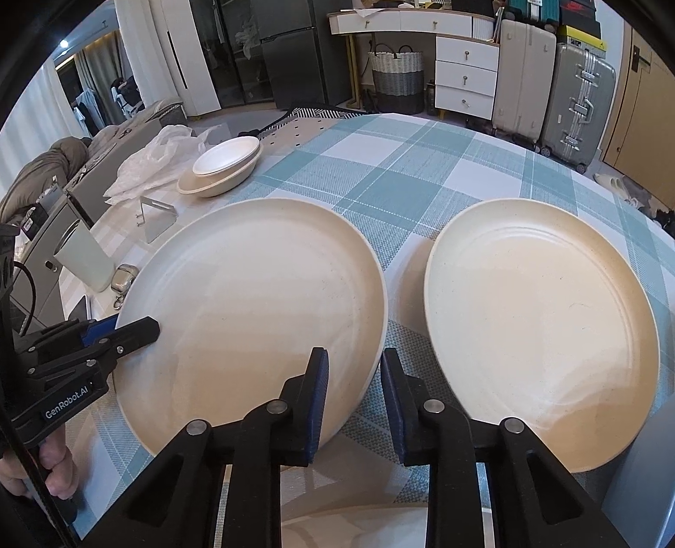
| depth diff the large cream plate at (253, 303) - the spot at pixel (244, 402) | 40 mm |
| distance from camera to the spot at pixel (291, 168) | 325 mm |
| depth reading for the spot at pixel (340, 348) | 149 mm |
| distant one of the spot at pixel (426, 249), the spot at pixel (274, 332) | The spot at pixel (426, 249) |
| estimated 3D distance, the spot at pixel (291, 168) to the large cream plate at (253, 303) | 213 mm |
| deeper of the spot at pixel (225, 430) and the spot at pixel (450, 108) | The spot at pixel (450, 108) |
